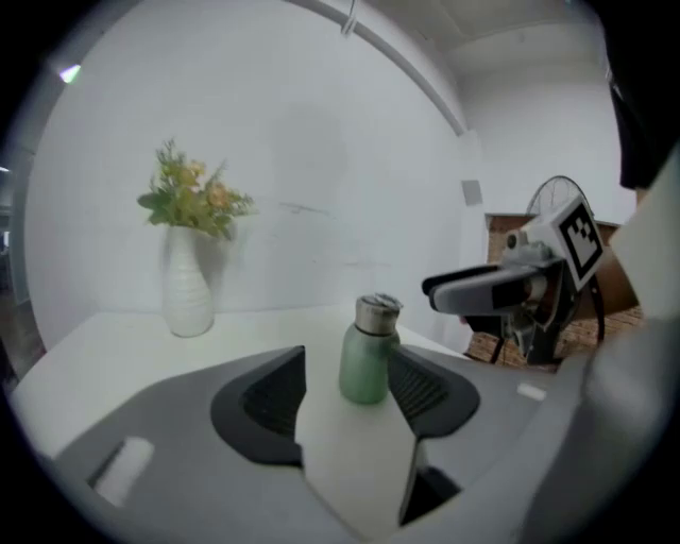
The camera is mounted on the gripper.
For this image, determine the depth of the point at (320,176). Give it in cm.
The point at (320,176) sits about 43.9 centimeters away.

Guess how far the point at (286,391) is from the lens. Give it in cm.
Estimated at 6.7 centimeters.

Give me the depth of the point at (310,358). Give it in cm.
The depth is 25.4 centimeters.

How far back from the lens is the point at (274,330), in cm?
About 32.5 centimeters from the camera.

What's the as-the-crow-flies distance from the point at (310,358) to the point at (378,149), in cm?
About 73.1 centimeters apart.

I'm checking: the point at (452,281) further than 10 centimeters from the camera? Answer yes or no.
Yes.

